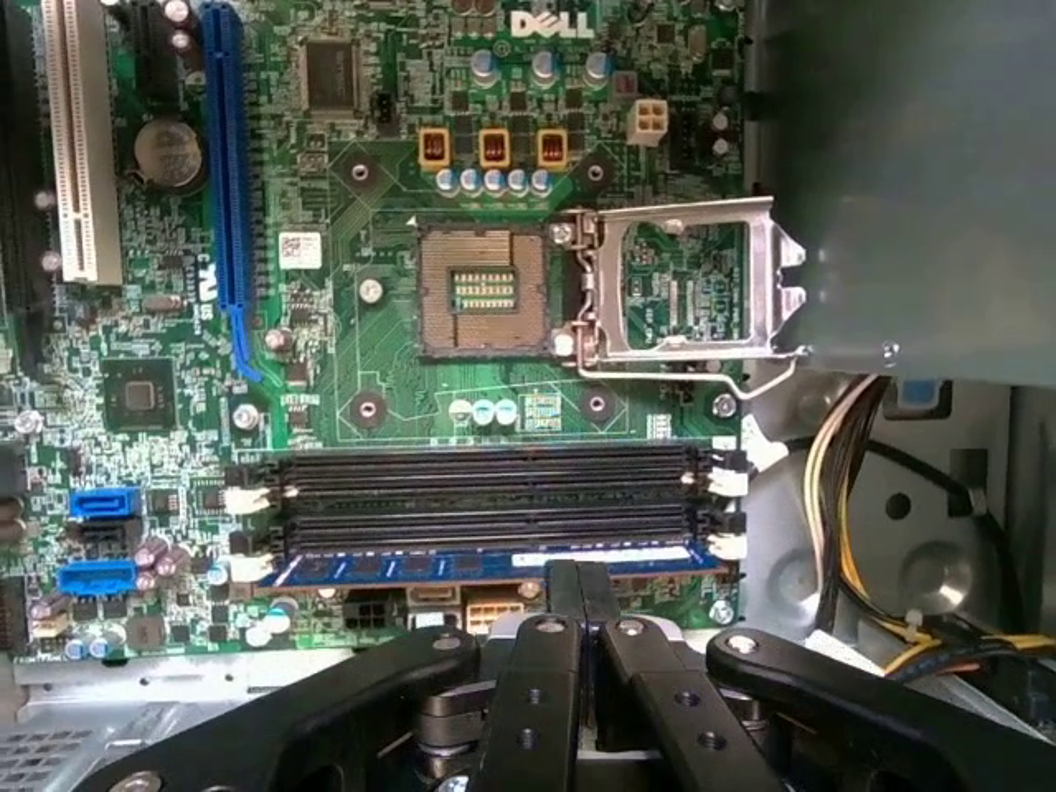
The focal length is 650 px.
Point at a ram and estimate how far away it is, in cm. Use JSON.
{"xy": [411, 565], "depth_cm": 20.1}
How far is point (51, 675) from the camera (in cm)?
21.9
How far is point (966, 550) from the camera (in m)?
0.244
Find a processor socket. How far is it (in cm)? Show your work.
Location: (484, 289)
Edges: (483, 228), (483, 355)
Span in the image = 355 - 228 = 127 px
Real span ~ 4.1 cm
Depth = focal length * real span / span in the image = 650 * 4.1 / 127 = 21.0 cm
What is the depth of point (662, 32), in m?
0.208
